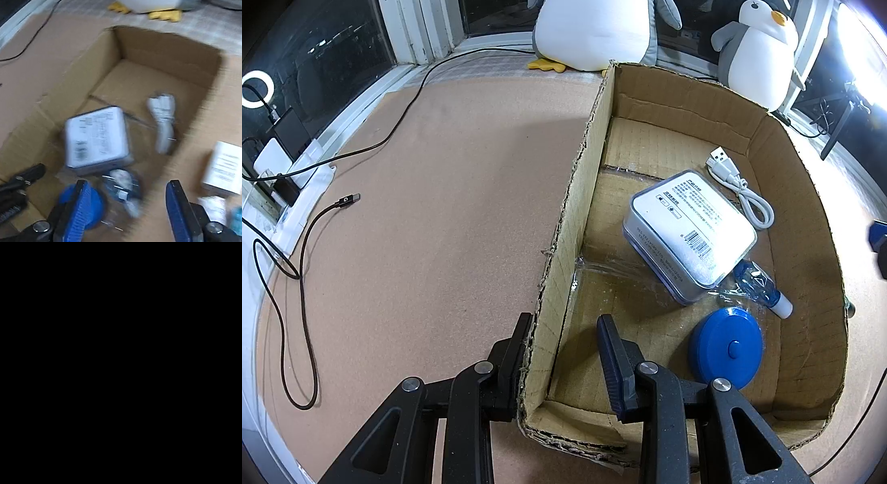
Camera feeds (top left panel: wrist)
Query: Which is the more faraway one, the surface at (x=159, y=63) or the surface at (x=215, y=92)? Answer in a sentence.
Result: For the surface at (x=159, y=63) versus the surface at (x=215, y=92), the deeper object is the surface at (x=159, y=63).
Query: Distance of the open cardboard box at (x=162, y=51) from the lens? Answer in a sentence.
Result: The range from the camera to the open cardboard box at (x=162, y=51) is 10.4 in.
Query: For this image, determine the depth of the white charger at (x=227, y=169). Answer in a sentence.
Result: The distance between the camera and the white charger at (x=227, y=169) comes out to 7.3 in.
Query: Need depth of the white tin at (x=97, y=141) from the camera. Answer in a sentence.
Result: The distance between the camera and the white tin at (x=97, y=141) comes out to 9.1 in.
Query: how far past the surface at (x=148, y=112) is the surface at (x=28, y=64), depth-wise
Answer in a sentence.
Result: Behind the surface at (x=148, y=112), at a greater camera distance, sits the surface at (x=28, y=64), by 5.7 in.
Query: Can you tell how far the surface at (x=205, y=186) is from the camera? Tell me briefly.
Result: The scene depth at the surface at (x=205, y=186) is 7.6 in.
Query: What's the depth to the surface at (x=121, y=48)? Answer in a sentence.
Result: The surface at (x=121, y=48) has a depth from the camera of 12.2 in.
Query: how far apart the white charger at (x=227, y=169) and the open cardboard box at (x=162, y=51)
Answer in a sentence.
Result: From the white charger at (x=227, y=169) to the open cardboard box at (x=162, y=51) it is 6.5 in.
